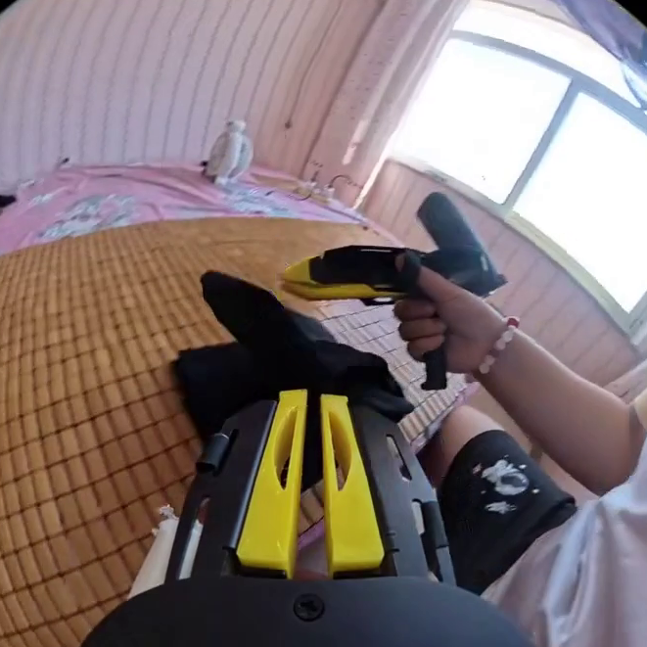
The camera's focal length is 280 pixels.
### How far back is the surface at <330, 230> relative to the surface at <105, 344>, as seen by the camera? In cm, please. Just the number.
79.2

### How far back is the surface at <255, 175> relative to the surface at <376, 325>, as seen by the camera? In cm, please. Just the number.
93.8

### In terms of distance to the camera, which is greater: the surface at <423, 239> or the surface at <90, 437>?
surface at <423, 239>

